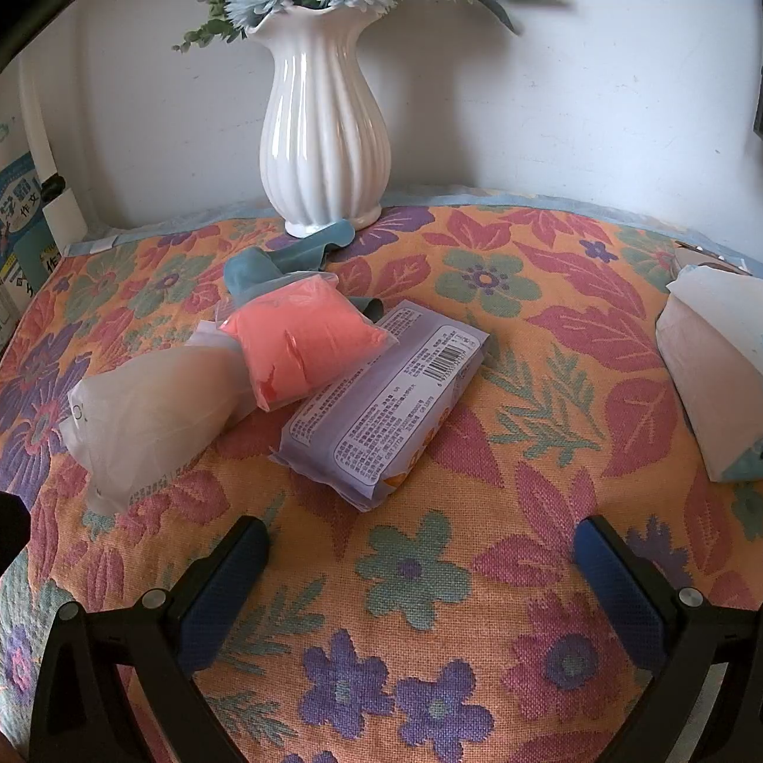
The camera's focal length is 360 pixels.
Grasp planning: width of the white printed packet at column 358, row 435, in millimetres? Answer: 35 mm or so.
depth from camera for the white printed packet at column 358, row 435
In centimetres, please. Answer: Estimated at 10.9 cm.
